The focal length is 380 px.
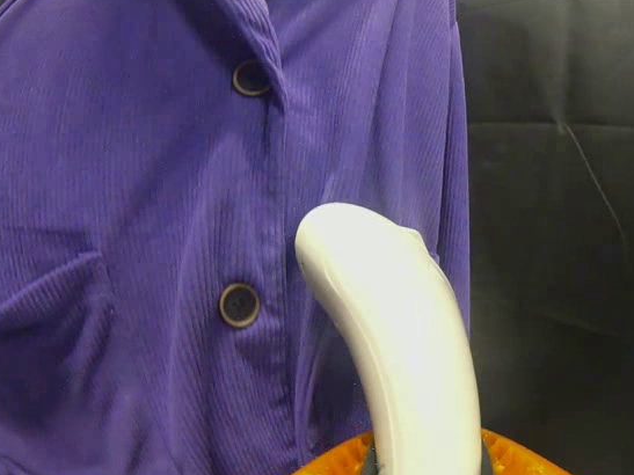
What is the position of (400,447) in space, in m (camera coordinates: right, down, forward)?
(0.021, 0.072, 0.095)

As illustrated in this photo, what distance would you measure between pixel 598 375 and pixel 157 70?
2.282 feet

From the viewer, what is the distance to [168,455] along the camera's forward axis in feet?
0.473

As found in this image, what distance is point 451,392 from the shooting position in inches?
4.00

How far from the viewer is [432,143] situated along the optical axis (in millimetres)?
221

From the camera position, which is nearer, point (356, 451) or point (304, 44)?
point (356, 451)

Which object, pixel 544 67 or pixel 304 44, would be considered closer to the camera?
pixel 304 44

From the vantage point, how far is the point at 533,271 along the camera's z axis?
563 millimetres

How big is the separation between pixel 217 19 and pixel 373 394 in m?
0.187

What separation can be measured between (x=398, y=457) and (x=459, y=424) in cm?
2.2

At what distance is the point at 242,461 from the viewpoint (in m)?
0.158

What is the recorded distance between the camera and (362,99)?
188 mm

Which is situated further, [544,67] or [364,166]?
[544,67]

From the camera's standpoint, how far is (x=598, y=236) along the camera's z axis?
469mm

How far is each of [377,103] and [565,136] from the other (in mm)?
505

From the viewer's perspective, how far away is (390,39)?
199 mm

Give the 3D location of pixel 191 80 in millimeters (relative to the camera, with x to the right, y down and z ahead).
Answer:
(-63, -82, 156)

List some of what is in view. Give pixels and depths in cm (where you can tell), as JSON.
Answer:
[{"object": "patch pocket", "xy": [24, 323]}, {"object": "buttoned shirt", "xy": [140, 219], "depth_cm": 15.7}]
